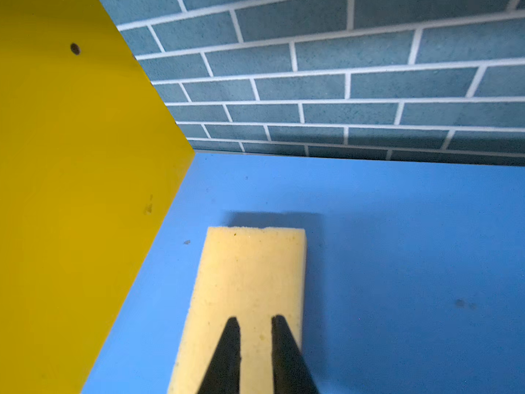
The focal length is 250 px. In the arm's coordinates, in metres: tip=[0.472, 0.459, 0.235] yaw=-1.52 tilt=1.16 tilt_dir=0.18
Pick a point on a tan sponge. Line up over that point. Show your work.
Tan sponge: at (252, 269)
Where the gripper would land: (282, 352)
Offset right in the picture ≈ -0.012 m
Offset up in the picture ≈ 0.040 m
Picture right, in the arm's axes = (cos(yaw), sin(yaw)) = (cos(-1.52), sin(-1.52)) = (0.051, -0.999)
Picture up, in the arm's axes = (-sin(yaw), cos(yaw)) = (0.999, 0.051)
Move = offset right × picture right + offset up × picture up = -0.012 × (0.051, -0.999) + 0.040 × (0.999, 0.051) = (0.039, 0.014) m
Goal = tip + move = (0.472, 0.459) + (0.039, 0.014) = (0.511, 0.473) m
Length of the move = √(0.039² + 0.014²) = 0.041 m
Lined up before the move (within 0.02 m)? 0.041 ≥ 0.02, so no
